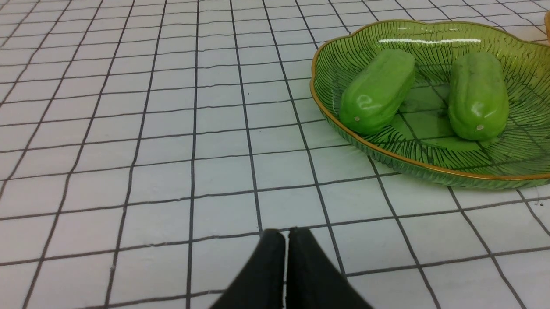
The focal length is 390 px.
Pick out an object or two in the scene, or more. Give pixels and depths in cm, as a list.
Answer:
- green plate (329, 124): 32.1 cm

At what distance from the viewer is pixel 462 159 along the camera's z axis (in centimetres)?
31.4

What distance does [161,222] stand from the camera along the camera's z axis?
0.272m

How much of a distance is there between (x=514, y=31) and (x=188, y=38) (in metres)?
0.405

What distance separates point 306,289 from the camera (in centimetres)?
8.1

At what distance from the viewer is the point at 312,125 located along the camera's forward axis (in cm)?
35.4

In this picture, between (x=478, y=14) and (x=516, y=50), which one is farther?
(x=478, y=14)

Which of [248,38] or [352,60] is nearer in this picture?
[352,60]

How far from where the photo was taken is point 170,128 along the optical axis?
1.160ft

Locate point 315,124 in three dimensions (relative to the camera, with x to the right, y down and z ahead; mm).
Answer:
(36, -27, 355)

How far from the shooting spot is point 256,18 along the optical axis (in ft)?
1.760

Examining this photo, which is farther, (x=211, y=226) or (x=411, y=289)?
(x=211, y=226)

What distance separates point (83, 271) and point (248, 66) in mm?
270

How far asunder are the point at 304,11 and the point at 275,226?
37.6cm

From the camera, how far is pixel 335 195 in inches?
11.40

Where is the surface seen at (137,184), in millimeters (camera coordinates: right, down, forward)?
(-104, 23, 301)

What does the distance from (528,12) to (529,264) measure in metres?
0.442

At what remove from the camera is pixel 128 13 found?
55.0 centimetres
